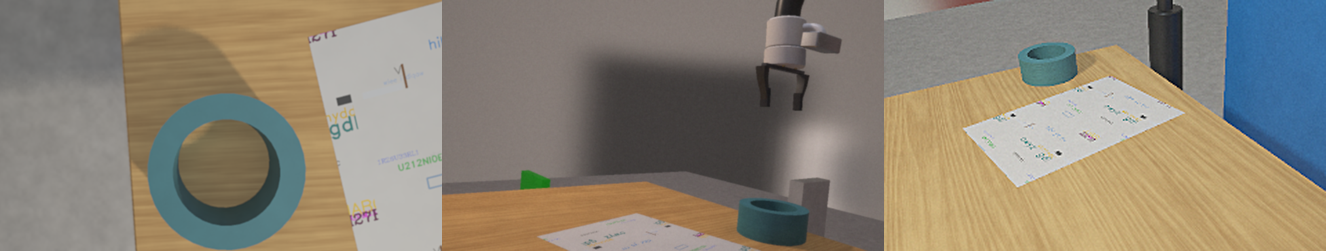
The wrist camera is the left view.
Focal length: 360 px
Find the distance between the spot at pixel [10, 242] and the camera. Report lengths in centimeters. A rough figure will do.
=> 114 cm or so.
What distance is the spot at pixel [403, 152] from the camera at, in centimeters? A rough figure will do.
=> Roughly 31 cm from the viewpoint.
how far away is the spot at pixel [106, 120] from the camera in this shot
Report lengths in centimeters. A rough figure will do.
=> That's 113 cm.
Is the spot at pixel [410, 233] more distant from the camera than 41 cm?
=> nope
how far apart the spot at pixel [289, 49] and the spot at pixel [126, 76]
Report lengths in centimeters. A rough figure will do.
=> The distance is about 14 cm.
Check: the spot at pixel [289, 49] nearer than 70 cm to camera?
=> yep
